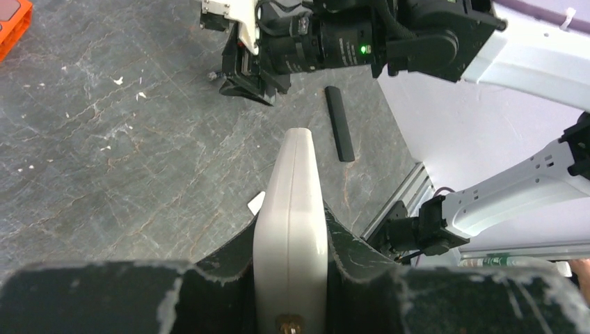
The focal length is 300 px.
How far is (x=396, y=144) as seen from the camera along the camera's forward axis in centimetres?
74.3

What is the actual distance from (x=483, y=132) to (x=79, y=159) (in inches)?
30.32

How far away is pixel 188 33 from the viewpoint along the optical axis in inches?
15.49

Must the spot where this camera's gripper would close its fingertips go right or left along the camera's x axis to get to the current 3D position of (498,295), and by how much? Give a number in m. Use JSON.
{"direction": "right", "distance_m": 0.024}

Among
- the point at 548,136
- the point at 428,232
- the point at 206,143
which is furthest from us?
the point at 548,136

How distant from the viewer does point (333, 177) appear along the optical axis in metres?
0.533

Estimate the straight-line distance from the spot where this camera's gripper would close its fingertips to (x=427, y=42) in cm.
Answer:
18.1

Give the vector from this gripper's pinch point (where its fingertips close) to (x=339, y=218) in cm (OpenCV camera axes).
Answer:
(6.9, 6.7, 36.4)

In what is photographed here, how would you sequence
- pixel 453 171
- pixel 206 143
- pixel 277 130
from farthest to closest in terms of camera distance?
1. pixel 453 171
2. pixel 277 130
3. pixel 206 143

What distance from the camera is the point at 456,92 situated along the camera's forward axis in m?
0.703

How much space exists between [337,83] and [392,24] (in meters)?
0.381

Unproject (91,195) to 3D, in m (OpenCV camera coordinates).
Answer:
(-0.191, 0.025, 0.273)

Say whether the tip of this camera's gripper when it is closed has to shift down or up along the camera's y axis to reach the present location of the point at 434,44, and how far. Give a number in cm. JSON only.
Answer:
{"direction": "up", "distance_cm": 11.7}

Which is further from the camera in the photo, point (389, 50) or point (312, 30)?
point (312, 30)

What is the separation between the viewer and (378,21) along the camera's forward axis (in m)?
0.262

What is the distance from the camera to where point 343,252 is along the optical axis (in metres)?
0.083

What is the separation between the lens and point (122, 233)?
0.928ft

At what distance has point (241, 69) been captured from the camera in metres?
0.287

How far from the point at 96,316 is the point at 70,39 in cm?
36.3

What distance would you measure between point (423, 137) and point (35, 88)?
30.04 inches

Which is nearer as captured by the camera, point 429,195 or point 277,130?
point 277,130

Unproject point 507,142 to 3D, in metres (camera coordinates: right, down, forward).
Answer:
(0.477, -0.059, 0.685)

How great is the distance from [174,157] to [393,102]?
2.019 feet

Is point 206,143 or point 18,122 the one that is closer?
point 18,122

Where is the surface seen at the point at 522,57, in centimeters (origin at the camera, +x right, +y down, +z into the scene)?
(18.4, -9.2, 24.6)

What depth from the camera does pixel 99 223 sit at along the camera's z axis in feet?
0.893

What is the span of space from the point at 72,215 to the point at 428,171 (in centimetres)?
78.4
